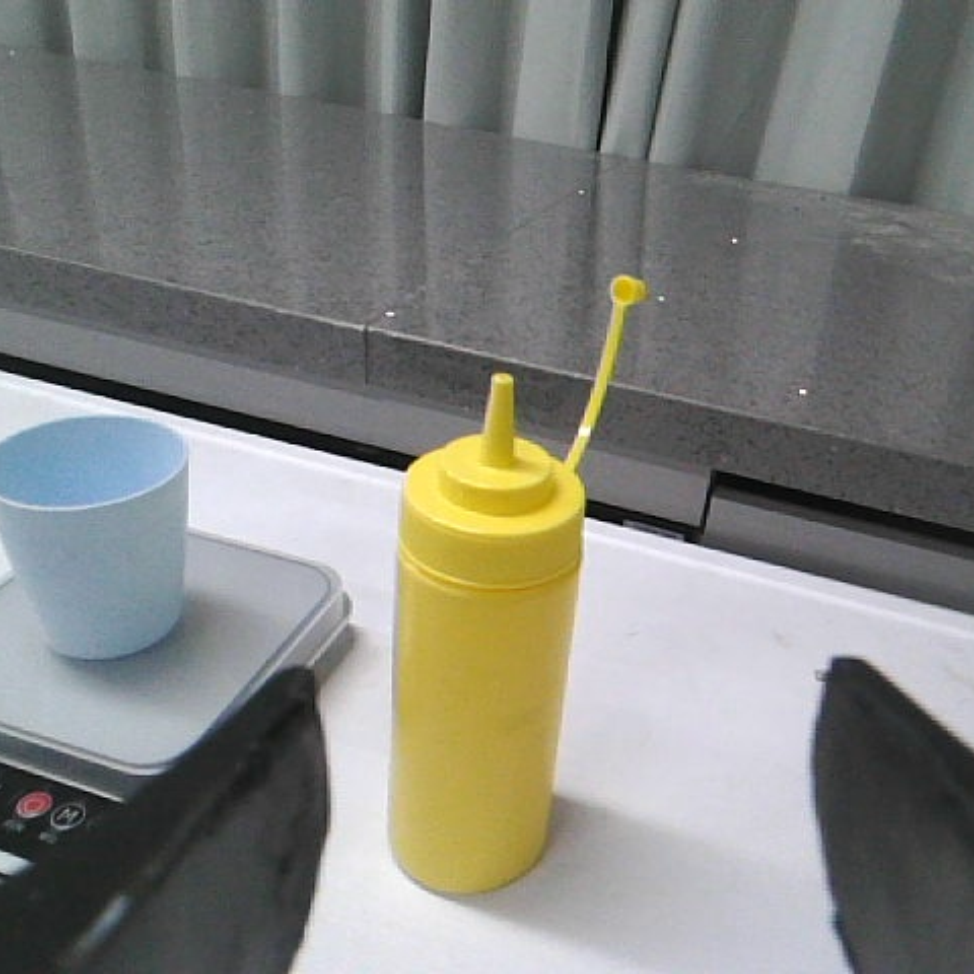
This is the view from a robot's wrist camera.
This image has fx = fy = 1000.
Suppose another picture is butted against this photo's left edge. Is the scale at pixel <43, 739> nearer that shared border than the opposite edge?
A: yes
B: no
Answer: A: yes
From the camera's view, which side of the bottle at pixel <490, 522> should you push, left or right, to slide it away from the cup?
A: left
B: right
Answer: A: left
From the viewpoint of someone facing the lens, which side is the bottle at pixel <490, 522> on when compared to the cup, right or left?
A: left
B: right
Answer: A: left
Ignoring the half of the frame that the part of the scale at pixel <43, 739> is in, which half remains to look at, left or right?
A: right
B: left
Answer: A: right
